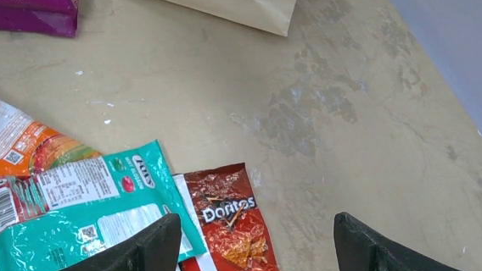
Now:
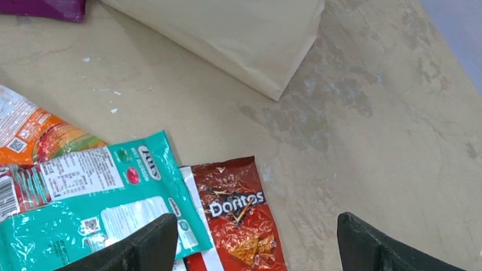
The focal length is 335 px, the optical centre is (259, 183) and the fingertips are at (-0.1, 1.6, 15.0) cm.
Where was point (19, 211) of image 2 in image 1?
[18, 221]
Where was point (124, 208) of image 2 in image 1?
[120, 216]
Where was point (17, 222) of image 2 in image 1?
[16, 231]
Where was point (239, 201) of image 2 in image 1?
[231, 207]
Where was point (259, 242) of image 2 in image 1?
[251, 245]
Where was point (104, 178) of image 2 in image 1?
[100, 187]
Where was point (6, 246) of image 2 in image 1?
[5, 255]
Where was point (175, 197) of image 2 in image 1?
[169, 204]
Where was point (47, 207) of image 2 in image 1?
[45, 217]
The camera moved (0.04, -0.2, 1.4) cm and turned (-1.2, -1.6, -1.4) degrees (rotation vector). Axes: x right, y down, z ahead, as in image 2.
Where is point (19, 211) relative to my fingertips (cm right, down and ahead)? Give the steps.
Match in image 1: (18, 221)
Lens distortion: small
Corrected for the turn = (18, 221) rotated by (1.2, 1.6, 1.4) degrees = (32, 208)
Parallax in x = 32 − 19 = 13 px
Pixels from centre = 32 − 259 = -227 px
Depth = (focal length × move right − pixels from centre × move ahead) ÷ parallax = (335 × 0.04 − (-227) × 1.4) ÷ 13 = (13.4 − (-317.8)) ÷ 13 = 331.2 ÷ 13 = 25.5 cm
Right of the camera ≈ -18.6 cm
Down from the camera ≈ 2.1 cm
Offset = (right, down, depth) − fingertips = (-18.6, 2.1, 25.5) − (-0.1, 1.6, 15.0) = (-18.5, 0.5, 10.5) cm
Is that point where the fingertips would close? no
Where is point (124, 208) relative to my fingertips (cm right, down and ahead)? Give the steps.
Match in image 1: (120, 216)
Lens distortion: small
Corrected for the turn = (120, 216) rotated by (1.2, 1.6, 1.4) degrees = (130, 205)
Parallax in x = 130 − 124 = 6 px, too small to triangulate
Estimated depth ≈ 30.0 cm
Right of the camera = (x − centre x) × depth ÷ focal length = (124 − 259) × 30.0 ÷ 335 = -12.1 cm
Down from the camera = (y − centre y) × depth ÷ focal length = (208 − 183) × 30.0 ÷ 335 = 2.2 cm
Offset = (right, down, depth) − fingertips = (-12.1, 2.2, 30.0) − (-0.1, 1.6, 15.0) = (-12.0, 0.6, 15.0) cm
Is that point where the fingertips would close? no
